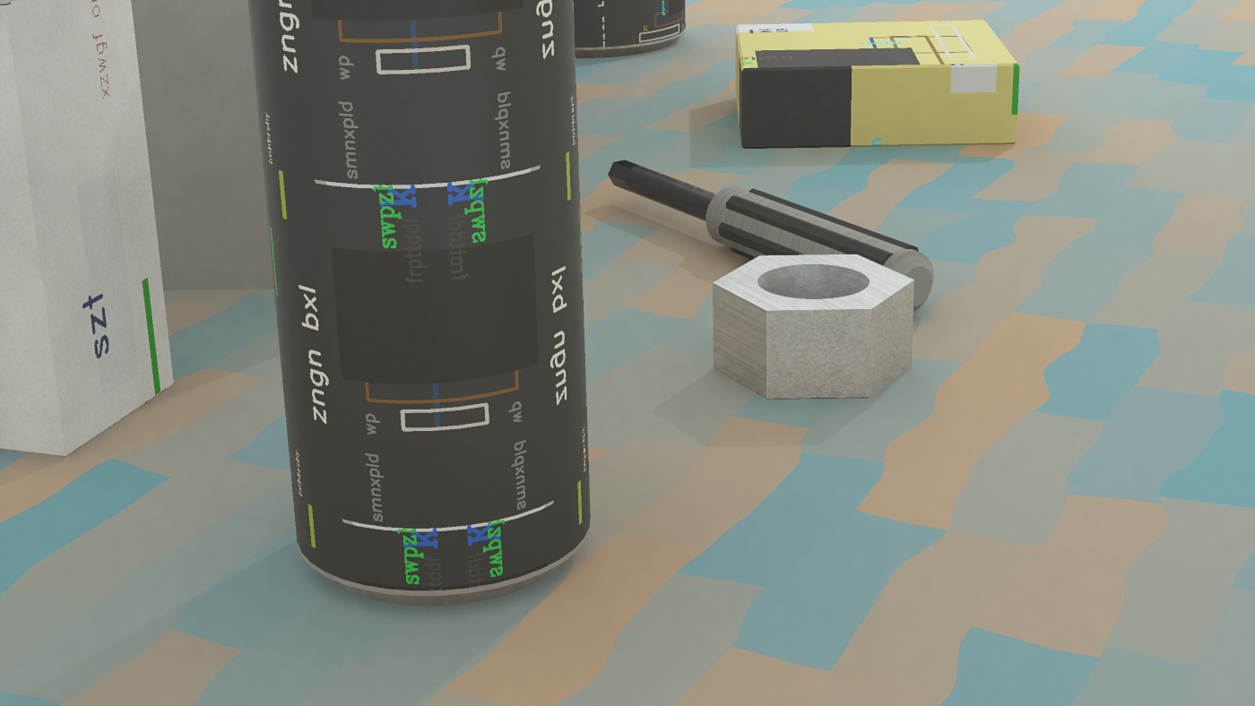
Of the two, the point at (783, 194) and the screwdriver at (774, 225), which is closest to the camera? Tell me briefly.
Looks like the screwdriver at (774, 225).

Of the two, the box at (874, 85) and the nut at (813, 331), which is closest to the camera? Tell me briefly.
Looks like the nut.

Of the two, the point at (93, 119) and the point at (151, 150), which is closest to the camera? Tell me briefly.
Looks like the point at (93, 119).

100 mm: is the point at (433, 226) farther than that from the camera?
yep

